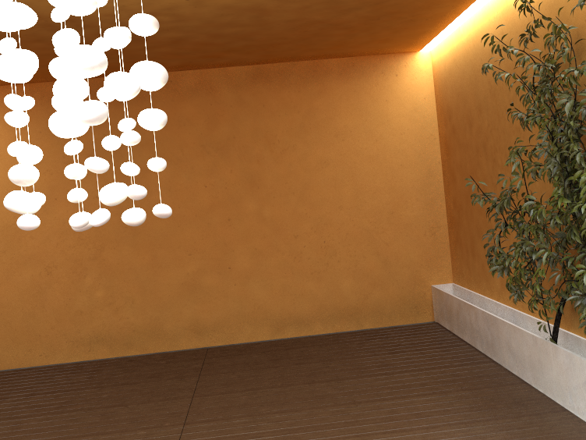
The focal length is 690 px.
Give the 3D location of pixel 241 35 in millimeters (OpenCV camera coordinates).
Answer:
(-461, -1639, 6099)

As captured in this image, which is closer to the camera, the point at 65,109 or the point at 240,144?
the point at 65,109

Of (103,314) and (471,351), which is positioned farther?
(103,314)

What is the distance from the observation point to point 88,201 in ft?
24.4

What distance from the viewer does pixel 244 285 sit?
24.8ft

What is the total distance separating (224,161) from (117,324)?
209cm

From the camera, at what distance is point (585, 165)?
11.4ft

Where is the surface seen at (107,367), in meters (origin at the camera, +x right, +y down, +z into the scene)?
(-1.85, 1.47, 6.99)

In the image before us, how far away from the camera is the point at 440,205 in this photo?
766cm

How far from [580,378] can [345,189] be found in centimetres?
383

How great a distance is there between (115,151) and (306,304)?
2.65m

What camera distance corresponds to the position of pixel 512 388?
4967 mm

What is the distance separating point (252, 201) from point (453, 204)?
217 centimetres

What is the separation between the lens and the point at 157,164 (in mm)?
2833

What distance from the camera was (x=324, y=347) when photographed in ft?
22.6

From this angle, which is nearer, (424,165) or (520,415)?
(520,415)

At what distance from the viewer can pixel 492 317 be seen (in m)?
5.70

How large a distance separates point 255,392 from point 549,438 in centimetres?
236

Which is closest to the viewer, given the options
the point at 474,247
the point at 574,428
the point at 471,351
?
the point at 574,428

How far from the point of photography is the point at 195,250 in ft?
24.7

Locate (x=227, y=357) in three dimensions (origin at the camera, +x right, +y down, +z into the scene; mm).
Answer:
(-649, 1355, 6893)

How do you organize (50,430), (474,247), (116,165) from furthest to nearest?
(116,165)
(474,247)
(50,430)

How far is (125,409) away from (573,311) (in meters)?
3.41
